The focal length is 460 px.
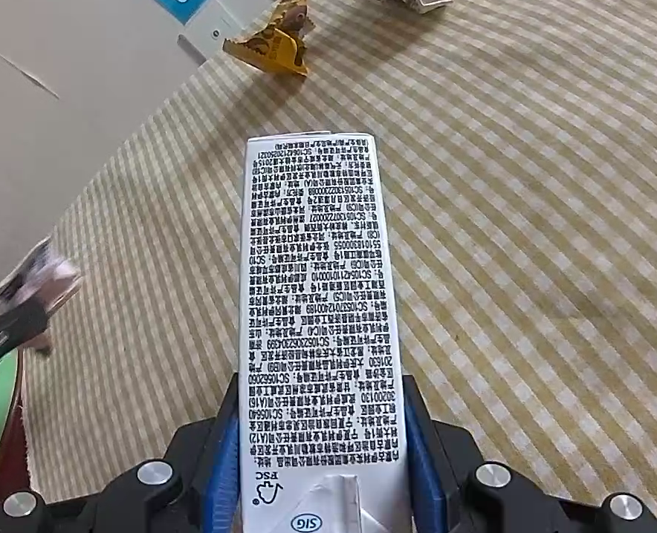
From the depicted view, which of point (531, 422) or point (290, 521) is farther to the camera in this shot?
point (531, 422)

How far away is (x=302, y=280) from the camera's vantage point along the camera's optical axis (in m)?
0.11

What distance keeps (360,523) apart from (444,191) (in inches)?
5.43

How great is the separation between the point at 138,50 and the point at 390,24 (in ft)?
1.47

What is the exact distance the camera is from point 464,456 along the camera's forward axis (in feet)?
0.27

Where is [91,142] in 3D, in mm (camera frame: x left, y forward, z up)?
(320, 545, 170)

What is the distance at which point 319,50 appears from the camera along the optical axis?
273mm

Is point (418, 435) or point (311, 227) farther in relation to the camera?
point (311, 227)

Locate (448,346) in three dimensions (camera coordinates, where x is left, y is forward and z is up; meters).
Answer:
(-0.044, 0.160, -0.029)

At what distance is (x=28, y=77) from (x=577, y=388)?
2.042 ft

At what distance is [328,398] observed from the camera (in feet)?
0.32

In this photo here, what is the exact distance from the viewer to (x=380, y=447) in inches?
3.70

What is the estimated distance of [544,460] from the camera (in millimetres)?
126

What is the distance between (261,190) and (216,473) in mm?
71

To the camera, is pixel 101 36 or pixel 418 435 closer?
pixel 418 435

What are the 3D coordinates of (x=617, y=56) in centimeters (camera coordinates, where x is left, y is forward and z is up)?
(-13.4, 16.5, 9.8)

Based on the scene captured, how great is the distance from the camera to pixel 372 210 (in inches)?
4.58

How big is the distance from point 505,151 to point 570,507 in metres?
0.15

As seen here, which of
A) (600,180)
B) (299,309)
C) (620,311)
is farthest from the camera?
(600,180)

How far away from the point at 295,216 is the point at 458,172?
0.326 ft

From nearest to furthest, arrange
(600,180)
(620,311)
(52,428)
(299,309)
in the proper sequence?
(299,309) < (620,311) < (600,180) < (52,428)

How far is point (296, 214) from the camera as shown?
115mm

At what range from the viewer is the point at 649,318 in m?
0.12
